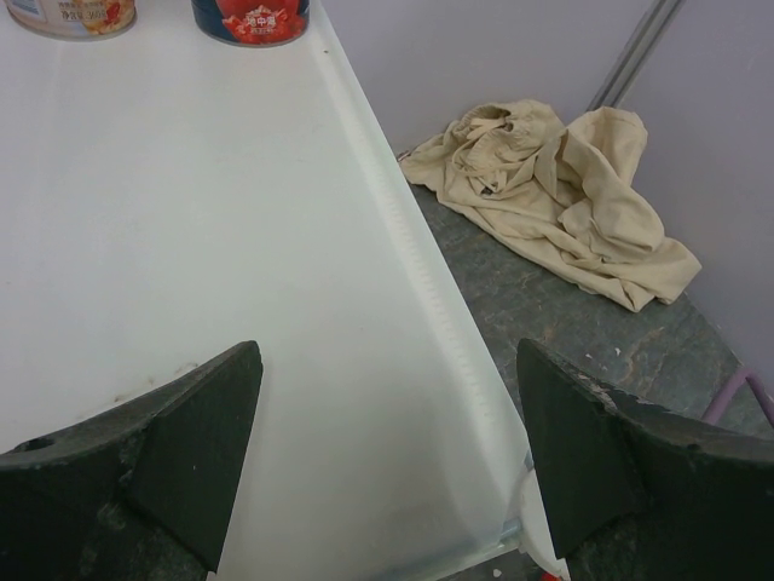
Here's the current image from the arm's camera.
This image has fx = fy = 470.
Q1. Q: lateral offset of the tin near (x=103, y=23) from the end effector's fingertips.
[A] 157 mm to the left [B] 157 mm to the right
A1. A

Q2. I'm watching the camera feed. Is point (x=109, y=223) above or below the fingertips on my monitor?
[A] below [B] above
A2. B

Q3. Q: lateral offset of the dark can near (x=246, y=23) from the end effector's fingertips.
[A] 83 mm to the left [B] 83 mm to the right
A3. A

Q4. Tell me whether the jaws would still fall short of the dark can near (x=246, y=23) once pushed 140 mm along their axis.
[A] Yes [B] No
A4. A

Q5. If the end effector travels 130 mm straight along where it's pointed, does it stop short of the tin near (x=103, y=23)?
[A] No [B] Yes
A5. B

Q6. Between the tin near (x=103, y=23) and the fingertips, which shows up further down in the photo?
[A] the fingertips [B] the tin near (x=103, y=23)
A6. A

